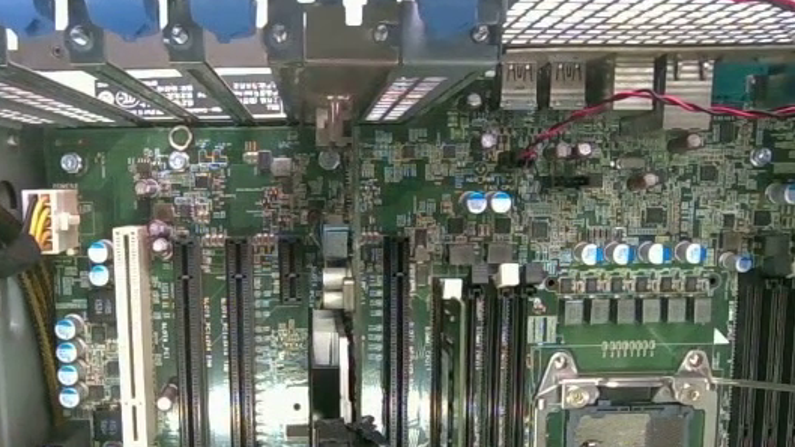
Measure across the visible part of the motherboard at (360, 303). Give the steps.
Actual size ≈ 27.3 cm
Opposite edges: (56, 281), (735, 332)
Size in the image = sqrt((735 - 56)^2 + (332 - 281)^2) = 681 px
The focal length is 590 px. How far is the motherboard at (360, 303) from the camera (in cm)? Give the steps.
Distance = focal length * actual size / size in the image = 590 * 27.3 / 681 = 23.7 cm
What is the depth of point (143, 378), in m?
0.227
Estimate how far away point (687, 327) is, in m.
0.238
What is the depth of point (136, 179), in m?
0.229
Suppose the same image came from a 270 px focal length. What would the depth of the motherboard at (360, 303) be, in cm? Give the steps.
Distance = focal length * actual size / size in the image = 270 * 27.3 / 681 = 10.8 cm
